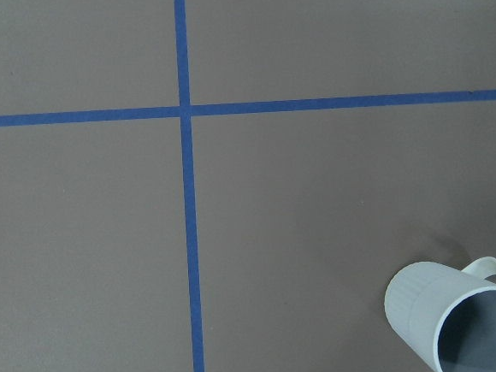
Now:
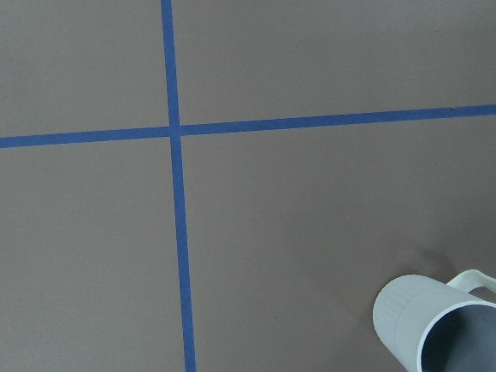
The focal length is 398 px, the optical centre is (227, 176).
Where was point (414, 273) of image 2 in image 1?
[428, 259]
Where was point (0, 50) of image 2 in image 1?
[6, 26]
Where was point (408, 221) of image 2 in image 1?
[422, 206]
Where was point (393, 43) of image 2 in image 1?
[411, 23]
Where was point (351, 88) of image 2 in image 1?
[366, 69]
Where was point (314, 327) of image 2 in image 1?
[324, 314]
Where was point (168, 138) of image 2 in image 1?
[178, 119]
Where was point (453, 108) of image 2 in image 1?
[471, 91]
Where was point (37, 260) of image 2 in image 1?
[43, 241]
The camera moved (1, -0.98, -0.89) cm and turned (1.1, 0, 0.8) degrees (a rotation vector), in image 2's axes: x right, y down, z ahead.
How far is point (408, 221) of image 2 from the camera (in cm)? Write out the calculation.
In image 1: (422, 206)
Lens distortion: small
Without the rotation = (422, 206) rotated by (-1.1, 0, -0.8) degrees = (423, 211)
Parallax in x = 423 - 408 = 15 px
Pixels from centre = 423 - 227 = 196 px
Depth = (focal length · move right - pixels from centre · move ahead) / parallax = (398 · 1 - 196 · (-0.89)) / 15 = (398 - (-174.44)) / 15 = 572.44 / 15 = 38.2 cm
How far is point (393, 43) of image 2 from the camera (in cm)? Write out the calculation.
In image 1: (411, 23)
Lens distortion: small
Without the rotation = (411, 23) rotated by (-1.1, 0, -0.8) degrees = (408, 29)
Parallax in x = 408 - 393 = 15 px
Pixels from centre = 408 - 227 = 181 px
Depth = (focal length · move right - pixels from centre · move ahead) / parallax = (398 · 1 - 181 · (-0.89)) / 15 = (398 - (-161.09)) / 15 = 559.09 / 15 = 37.3 cm
